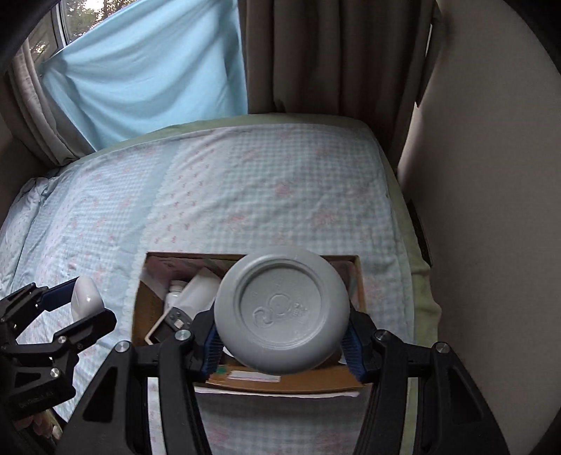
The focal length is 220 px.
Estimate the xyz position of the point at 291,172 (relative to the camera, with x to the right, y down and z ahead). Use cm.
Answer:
(2.3, -15.2, 47.1)

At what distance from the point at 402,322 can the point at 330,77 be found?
686 mm

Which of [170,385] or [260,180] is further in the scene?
[260,180]

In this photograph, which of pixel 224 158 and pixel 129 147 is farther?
pixel 129 147

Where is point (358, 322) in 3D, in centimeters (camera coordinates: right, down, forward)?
(3.4, 3.7, 8.5)

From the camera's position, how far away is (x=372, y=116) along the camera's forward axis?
610mm

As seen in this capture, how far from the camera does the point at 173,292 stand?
314 mm

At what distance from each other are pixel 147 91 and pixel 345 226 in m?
1.011

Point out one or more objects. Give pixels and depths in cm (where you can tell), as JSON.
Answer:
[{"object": "light blue sheet", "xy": [147, 70]}, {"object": "beige wall", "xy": [491, 210]}, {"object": "case", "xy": [84, 298]}, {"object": "grey-white bottle", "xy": [282, 312], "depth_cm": 7.8}]

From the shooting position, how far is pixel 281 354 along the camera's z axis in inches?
2.77

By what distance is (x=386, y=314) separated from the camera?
1.009 feet

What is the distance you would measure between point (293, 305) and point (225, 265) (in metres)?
0.234

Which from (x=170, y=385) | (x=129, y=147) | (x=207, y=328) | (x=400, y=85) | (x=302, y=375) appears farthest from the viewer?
(x=129, y=147)

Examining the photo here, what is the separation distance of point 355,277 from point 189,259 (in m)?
0.228

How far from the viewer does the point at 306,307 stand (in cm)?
7.8

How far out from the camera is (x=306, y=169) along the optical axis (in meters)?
0.473

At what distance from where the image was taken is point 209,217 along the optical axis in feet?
1.410

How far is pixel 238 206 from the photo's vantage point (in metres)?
0.436
